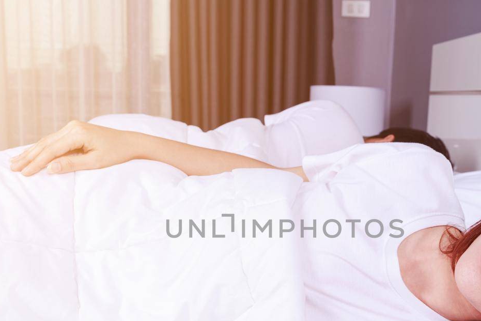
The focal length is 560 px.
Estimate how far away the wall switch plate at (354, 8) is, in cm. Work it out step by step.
Edge pixels: (341, 8), (370, 9)
True size ≈ 18.9 cm
Size in the image = √((370 − 341)² + (9 − 8)²) = 29 px
Depth = focal length × true size / size in the image = 560 × 18.9 / 29 = 365.0 cm
